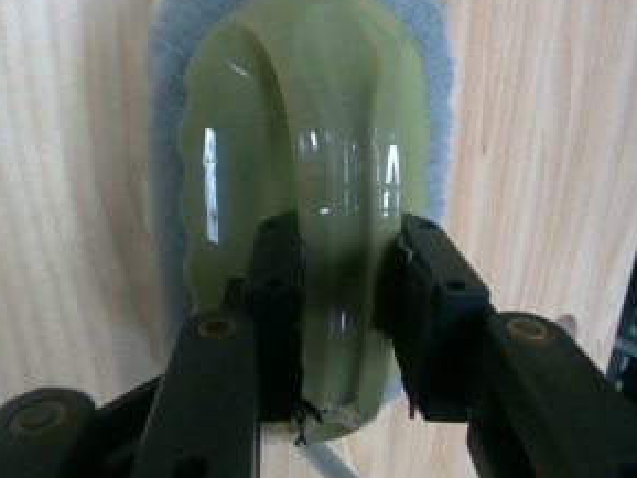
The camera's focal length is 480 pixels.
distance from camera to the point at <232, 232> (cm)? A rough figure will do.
I'd estimate 12 cm.
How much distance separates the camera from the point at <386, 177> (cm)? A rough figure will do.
Maybe 9 cm.
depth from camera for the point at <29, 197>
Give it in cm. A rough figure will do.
About 13 cm from the camera.
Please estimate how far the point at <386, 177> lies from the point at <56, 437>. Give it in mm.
Close to 68 mm.
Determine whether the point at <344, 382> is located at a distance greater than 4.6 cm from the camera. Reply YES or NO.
YES
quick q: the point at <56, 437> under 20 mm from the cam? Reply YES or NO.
NO
